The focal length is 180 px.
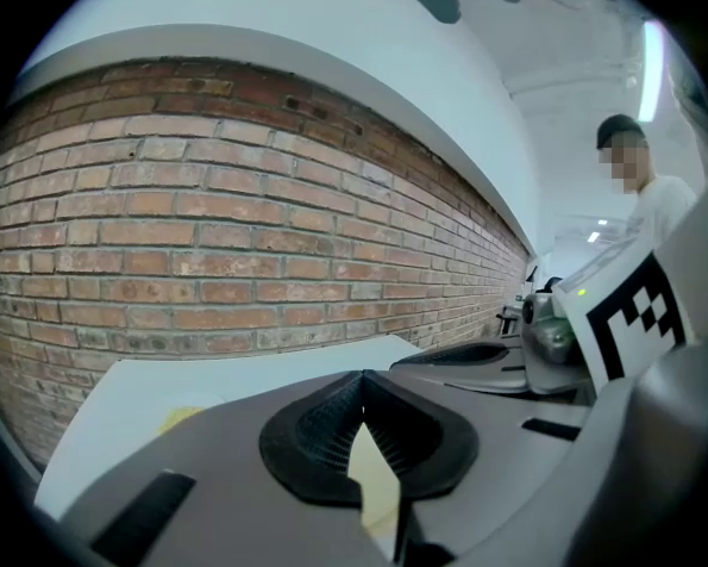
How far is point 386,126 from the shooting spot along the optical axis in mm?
460

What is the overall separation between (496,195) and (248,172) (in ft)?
3.434

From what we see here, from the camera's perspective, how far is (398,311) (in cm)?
61.5

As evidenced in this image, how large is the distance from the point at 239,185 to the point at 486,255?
126.9 centimetres

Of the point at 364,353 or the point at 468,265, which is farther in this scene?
the point at 468,265

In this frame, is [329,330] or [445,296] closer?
[329,330]

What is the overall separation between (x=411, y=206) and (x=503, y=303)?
1610 mm

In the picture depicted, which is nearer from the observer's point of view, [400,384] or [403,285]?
[400,384]

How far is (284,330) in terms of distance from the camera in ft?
1.380

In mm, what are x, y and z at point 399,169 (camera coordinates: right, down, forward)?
(142, -369, 516)

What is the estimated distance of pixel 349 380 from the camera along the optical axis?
0.300 feet

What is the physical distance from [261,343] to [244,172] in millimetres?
386

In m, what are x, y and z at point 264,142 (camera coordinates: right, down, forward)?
(-0.200, -0.313, 0.321)

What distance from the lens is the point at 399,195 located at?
21.08 inches

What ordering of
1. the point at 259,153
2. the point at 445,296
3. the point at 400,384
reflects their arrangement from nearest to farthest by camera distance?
the point at 400,384
the point at 259,153
the point at 445,296

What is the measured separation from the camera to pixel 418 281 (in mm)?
648

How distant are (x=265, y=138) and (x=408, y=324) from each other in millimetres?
716

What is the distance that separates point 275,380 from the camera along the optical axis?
1.059ft

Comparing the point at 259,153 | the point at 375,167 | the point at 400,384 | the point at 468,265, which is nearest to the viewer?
the point at 400,384

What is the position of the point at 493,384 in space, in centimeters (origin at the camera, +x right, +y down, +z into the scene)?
(7.1, 5.2, 7.0)

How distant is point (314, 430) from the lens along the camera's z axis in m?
0.063

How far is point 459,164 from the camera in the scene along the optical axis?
22.11 inches

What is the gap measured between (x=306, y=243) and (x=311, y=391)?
1.248 ft
